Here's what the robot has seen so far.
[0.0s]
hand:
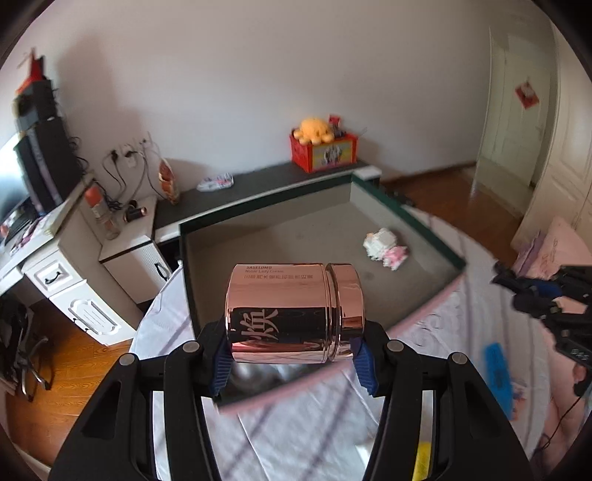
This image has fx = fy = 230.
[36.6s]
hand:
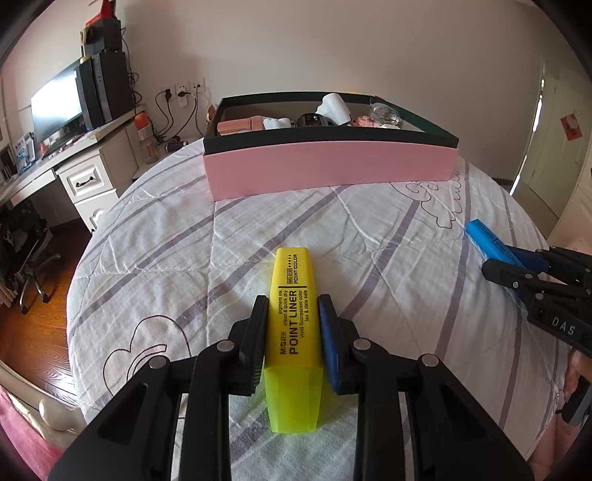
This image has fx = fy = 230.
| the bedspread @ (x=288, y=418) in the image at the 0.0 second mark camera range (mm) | 161 |
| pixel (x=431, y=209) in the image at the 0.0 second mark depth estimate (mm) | 1570 |
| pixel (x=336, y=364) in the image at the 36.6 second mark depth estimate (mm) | 72 |
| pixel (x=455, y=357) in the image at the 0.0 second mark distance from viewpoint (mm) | 61 |
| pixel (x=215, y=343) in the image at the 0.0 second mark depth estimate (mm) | 79 |
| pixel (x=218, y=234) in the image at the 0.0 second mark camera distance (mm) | 313 |
